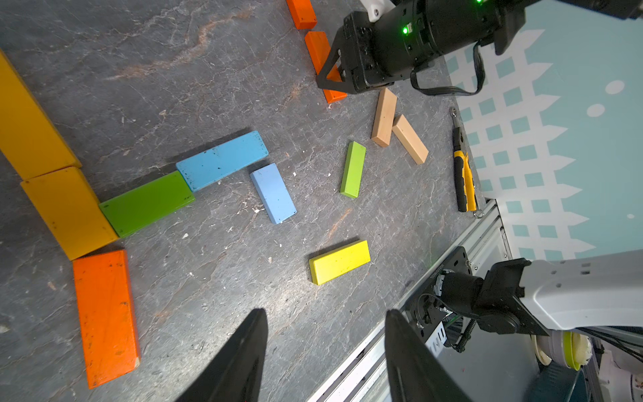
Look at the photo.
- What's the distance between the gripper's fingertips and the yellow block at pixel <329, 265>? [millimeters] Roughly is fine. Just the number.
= 186
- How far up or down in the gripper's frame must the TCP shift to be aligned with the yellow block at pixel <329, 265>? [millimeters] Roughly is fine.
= down 111
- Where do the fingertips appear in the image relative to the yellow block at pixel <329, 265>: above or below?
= below
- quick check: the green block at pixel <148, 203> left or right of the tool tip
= left
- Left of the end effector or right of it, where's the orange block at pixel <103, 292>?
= left
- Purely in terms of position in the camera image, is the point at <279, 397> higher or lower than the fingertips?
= lower
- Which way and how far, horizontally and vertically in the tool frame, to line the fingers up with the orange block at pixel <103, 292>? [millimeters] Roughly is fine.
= left 168, down 51
